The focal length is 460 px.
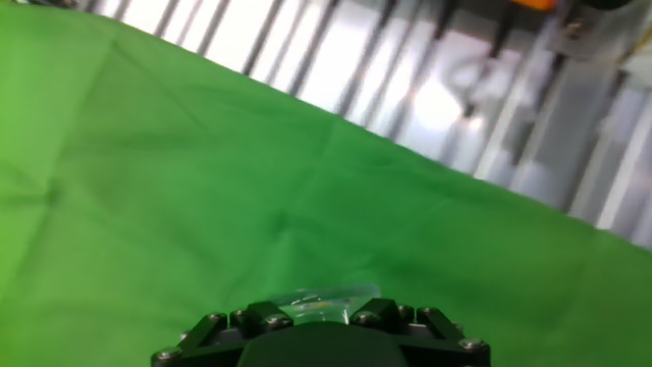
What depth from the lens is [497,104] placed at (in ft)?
1.02

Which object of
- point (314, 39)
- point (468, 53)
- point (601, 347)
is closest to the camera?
point (601, 347)

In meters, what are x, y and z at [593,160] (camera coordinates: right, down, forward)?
(0.169, -0.012, 0.297)

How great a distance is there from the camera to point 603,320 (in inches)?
10.94

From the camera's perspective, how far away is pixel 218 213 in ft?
1.09

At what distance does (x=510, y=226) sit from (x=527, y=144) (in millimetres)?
56

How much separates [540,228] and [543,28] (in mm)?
135

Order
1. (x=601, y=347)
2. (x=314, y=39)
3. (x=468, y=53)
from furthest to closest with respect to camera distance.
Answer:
(x=314, y=39), (x=468, y=53), (x=601, y=347)

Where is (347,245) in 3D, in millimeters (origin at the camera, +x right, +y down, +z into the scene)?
(13, 45, 313)

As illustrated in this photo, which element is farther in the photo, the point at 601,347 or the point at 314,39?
the point at 314,39

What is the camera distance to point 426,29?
32.6cm

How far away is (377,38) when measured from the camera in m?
0.33

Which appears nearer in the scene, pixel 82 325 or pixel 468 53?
pixel 468 53

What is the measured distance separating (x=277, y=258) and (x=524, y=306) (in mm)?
162

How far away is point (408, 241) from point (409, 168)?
0.160 ft

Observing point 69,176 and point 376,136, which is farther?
point 69,176

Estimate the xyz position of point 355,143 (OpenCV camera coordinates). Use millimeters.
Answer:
(18, -25, 321)

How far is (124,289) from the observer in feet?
1.11

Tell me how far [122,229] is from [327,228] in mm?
154

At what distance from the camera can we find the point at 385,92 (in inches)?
12.82

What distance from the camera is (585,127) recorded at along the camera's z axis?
300mm

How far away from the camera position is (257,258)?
1.061 ft

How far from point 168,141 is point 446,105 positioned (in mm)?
203
